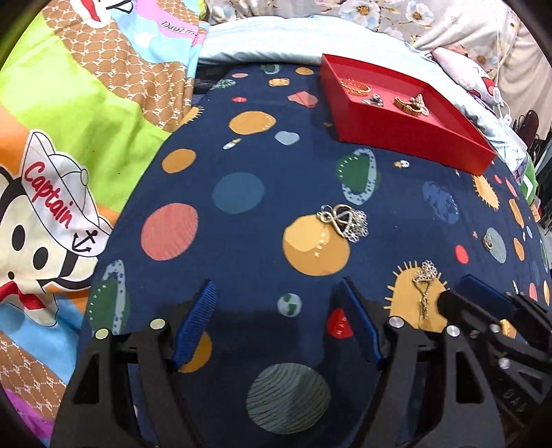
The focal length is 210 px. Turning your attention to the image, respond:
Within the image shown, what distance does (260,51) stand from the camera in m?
0.321

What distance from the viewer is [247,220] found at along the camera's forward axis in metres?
0.152

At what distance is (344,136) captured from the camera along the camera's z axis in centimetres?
19.8

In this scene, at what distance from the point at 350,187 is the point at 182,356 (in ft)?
0.553

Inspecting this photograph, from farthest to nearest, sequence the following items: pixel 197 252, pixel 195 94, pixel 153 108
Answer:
pixel 195 94 > pixel 153 108 > pixel 197 252

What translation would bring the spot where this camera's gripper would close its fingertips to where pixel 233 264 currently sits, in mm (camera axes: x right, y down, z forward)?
(-27, -9, 3)

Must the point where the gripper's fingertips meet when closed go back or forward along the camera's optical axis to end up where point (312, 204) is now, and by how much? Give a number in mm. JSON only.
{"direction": "forward", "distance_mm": 31}

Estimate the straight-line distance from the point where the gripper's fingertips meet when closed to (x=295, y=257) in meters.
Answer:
0.020

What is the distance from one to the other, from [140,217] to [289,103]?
8.97 inches

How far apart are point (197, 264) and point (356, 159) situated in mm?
169

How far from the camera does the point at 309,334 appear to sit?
112 mm

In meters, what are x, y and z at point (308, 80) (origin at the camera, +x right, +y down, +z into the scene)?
(0.058, -0.254, 0.308)

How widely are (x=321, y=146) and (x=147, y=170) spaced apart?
17.6 cm

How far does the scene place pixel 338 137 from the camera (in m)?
0.209

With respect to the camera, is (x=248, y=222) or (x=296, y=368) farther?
(x=248, y=222)

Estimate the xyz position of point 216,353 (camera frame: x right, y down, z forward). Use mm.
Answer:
(-34, 75, 103)

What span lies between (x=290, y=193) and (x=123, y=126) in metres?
0.242

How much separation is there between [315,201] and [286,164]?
4.7cm

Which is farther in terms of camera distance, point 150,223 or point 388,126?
point 388,126

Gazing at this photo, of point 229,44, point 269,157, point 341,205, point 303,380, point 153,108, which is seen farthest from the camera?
point 229,44

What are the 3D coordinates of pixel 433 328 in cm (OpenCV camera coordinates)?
(11.6, 7.7, 11.0)

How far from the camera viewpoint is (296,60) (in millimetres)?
334

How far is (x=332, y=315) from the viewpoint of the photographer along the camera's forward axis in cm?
11.8

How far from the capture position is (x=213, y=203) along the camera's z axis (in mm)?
158

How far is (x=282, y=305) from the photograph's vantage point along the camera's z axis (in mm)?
121

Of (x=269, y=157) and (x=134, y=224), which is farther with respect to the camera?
(x=269, y=157)

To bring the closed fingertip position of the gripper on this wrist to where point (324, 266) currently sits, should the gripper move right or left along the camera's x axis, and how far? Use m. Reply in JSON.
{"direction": "right", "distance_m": 0.032}
